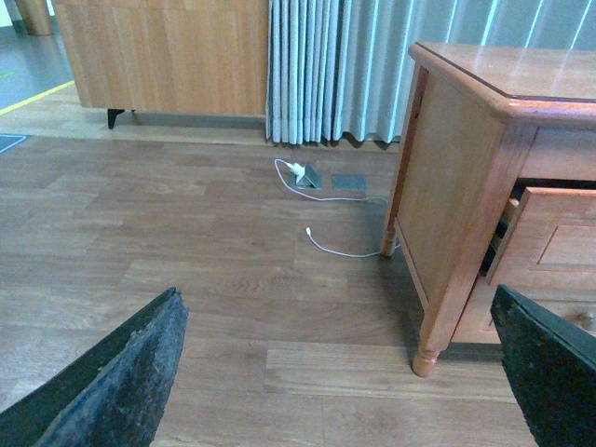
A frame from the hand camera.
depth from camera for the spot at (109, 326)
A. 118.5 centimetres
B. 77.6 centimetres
B
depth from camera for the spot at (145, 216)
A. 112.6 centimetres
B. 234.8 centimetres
A
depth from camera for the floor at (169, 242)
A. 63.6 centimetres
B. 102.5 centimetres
B
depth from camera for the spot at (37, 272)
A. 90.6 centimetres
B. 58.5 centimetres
A
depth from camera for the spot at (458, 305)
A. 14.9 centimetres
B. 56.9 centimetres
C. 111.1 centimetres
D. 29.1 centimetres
B
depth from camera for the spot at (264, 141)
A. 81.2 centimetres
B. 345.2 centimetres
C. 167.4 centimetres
C
